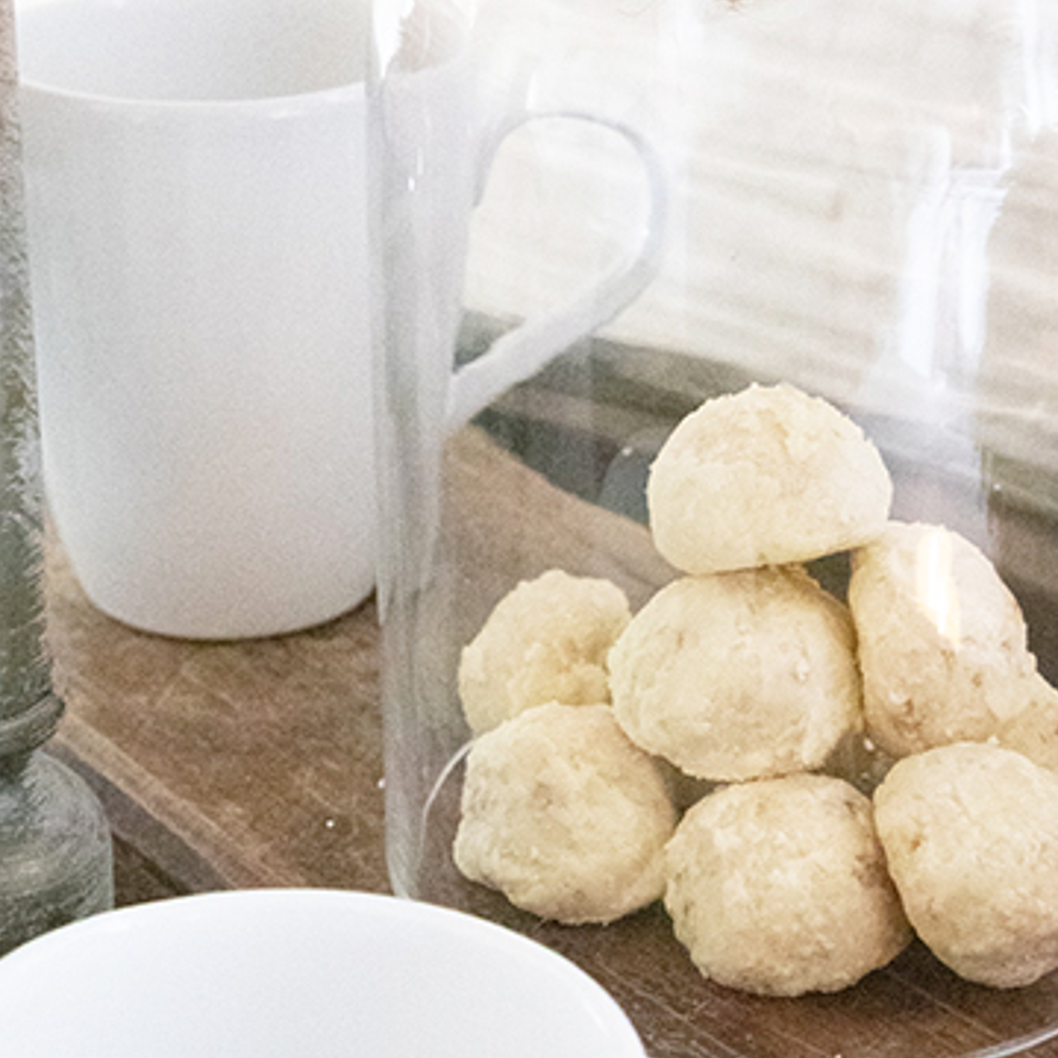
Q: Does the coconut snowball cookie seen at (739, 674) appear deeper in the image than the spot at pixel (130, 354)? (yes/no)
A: No
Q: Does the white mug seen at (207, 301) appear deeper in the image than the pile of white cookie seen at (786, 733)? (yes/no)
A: Yes
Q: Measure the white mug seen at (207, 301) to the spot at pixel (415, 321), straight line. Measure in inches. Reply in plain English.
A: Straight-line distance, the white mug seen at (207, 301) to the spot at pixel (415, 321): 1.6in.
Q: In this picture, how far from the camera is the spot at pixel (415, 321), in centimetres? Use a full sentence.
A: The camera sees the spot at pixel (415, 321) at a depth of 74.2cm.
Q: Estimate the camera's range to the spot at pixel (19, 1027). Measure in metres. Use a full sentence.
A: From where the picture was taken, the spot at pixel (19, 1027) is about 0.570m away.
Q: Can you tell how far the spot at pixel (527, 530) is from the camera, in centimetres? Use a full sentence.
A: The camera sees the spot at pixel (527, 530) at a depth of 73.0cm.
